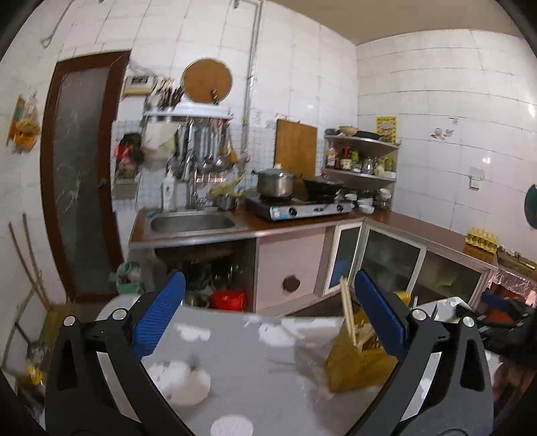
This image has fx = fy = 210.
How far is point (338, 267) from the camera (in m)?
1.50
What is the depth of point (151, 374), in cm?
23.4
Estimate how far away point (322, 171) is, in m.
1.91
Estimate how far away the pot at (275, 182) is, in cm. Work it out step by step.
Real size ≈ 24.6 cm
Edge pixels: (256, 187), (294, 177)
Apparent size = √((294 − 256)² + (187 − 177)²) = 39 px
Distance = focal length × real size ÷ apparent size = 210 × 24.6 ÷ 39 = 132.5 cm
